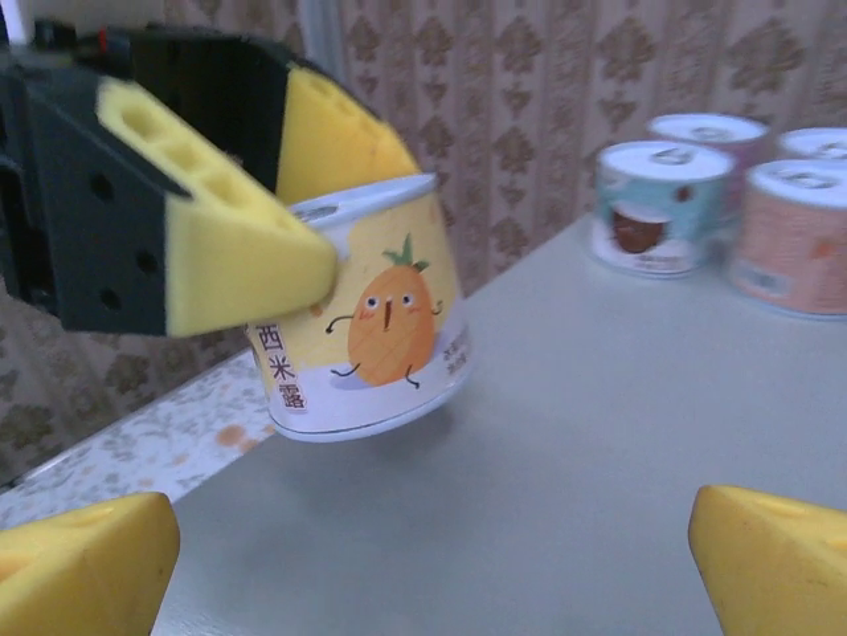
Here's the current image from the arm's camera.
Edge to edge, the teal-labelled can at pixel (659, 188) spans 6.9 cm.
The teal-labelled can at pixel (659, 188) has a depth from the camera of 28.8 cm.
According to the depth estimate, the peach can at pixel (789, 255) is 26.4 cm from the camera.
